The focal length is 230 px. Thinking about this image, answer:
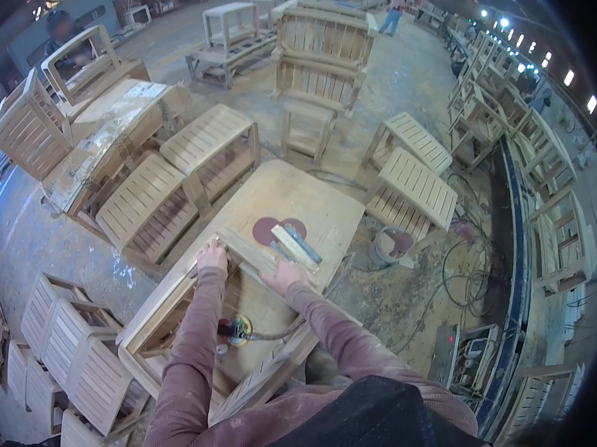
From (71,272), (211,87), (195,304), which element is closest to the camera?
(195,304)

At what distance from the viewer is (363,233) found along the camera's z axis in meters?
1.50

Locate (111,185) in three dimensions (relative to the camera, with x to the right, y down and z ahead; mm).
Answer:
(-1500, -323, 1396)

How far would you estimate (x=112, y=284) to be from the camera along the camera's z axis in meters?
1.12

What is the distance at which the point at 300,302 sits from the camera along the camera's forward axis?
1.525 feet

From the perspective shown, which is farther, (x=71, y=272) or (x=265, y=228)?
(x=71, y=272)

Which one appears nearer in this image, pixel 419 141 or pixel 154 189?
pixel 154 189

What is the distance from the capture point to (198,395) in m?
0.23

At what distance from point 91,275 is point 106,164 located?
897 millimetres

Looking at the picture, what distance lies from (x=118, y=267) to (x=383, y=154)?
81.15 inches

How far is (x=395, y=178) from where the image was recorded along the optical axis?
1106 millimetres

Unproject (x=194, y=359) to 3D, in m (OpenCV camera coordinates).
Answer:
(-0.164, 0.227, 0.301)

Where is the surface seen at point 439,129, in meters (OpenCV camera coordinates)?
(1.656, -1.061, 2.127)

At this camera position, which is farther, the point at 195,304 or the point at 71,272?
the point at 71,272

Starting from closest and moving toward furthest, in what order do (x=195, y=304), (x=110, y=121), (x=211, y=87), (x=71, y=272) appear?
(x=195, y=304) < (x=110, y=121) < (x=71, y=272) < (x=211, y=87)

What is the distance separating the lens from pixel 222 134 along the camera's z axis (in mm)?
1115

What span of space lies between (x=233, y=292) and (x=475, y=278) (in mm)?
1809

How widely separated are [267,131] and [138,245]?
4.198ft

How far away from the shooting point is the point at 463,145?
5.984ft

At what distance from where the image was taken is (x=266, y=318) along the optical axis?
0.79 m

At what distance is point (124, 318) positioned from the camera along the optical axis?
1.07 metres

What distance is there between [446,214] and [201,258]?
122.5cm

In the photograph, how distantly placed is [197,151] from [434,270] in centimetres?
168.9
